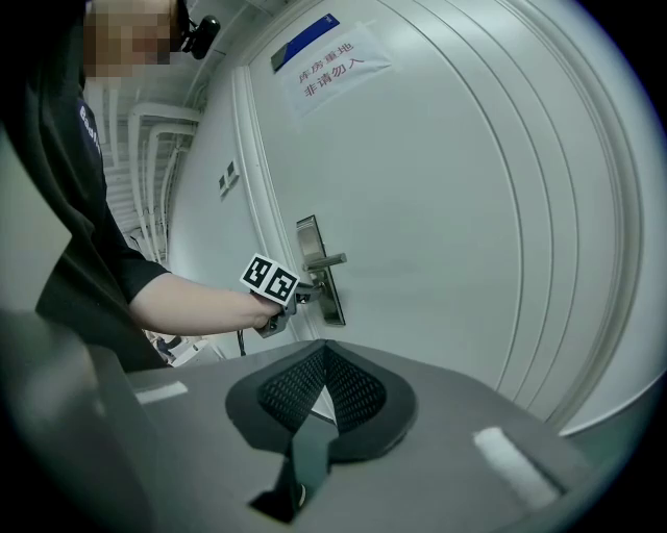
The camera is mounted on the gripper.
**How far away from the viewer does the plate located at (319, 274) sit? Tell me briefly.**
Roughly 17.9 inches from the viewpoint.

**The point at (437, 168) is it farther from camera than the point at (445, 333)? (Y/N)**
N

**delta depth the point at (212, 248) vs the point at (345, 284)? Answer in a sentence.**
It's 17.8 inches farther away.

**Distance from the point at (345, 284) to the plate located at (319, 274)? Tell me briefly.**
About 3.2 inches apart.

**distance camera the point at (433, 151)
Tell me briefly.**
Depth: 9.3 inches.

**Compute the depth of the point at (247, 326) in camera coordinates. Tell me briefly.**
Estimated at 10.7 inches.

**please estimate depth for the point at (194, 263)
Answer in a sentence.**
The camera is 49.5 inches from the point at (194, 263).

